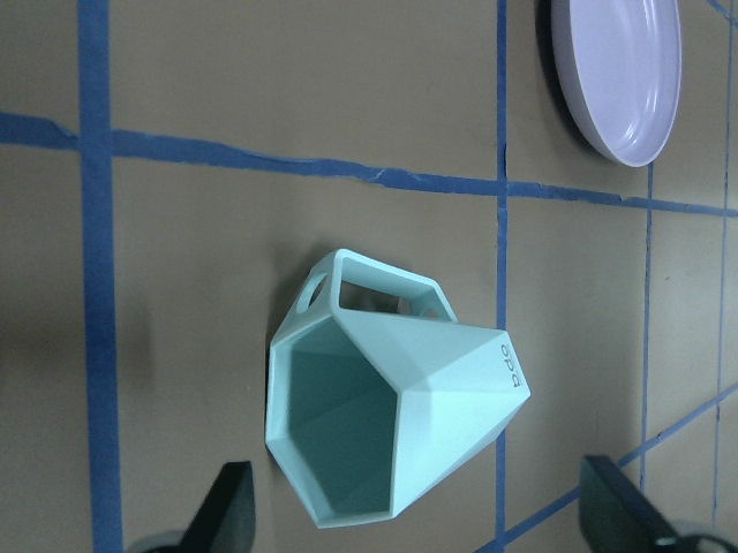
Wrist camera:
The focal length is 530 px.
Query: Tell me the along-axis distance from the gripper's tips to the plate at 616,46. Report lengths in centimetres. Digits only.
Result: 30.5
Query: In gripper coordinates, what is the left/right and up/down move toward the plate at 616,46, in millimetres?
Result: 185 right; 215 up
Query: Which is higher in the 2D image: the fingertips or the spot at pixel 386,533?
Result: the fingertips
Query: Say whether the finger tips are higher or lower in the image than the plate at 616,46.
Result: lower
